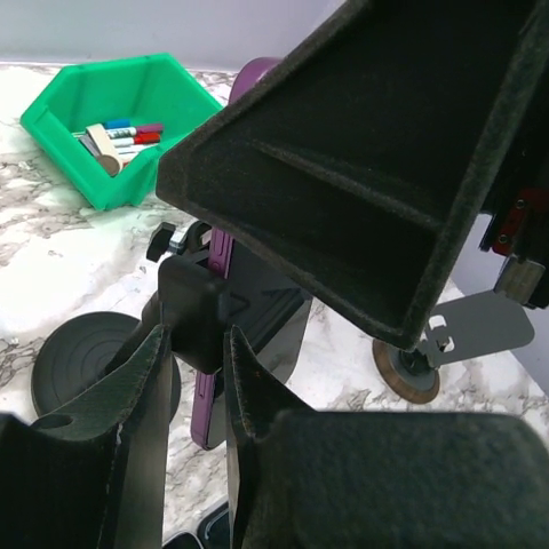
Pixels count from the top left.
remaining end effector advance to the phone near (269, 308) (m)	0.016
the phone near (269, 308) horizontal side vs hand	right
